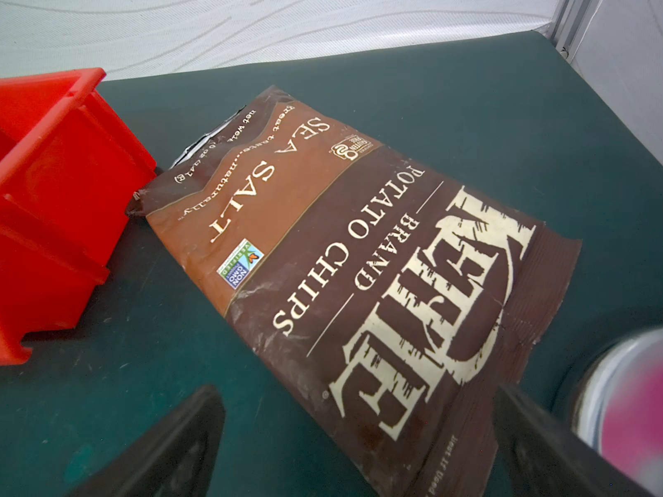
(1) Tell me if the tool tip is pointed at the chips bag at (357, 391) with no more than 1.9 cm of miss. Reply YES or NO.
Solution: NO
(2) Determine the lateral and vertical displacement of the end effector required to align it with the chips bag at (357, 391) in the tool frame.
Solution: right by 0.1 cm; down by 3.5 cm
